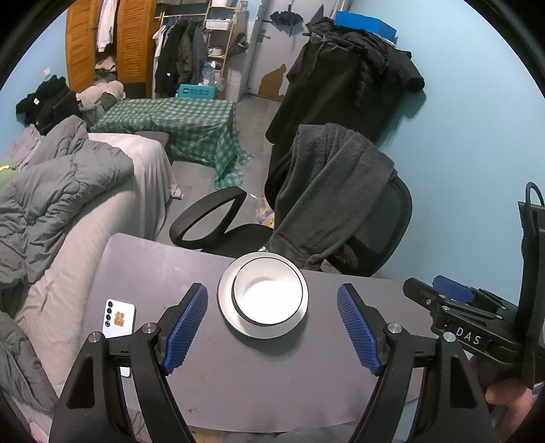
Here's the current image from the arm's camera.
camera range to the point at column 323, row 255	63.6cm
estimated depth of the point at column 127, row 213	73.6cm
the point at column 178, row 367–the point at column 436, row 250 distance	76.6cm
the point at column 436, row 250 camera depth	52.5cm
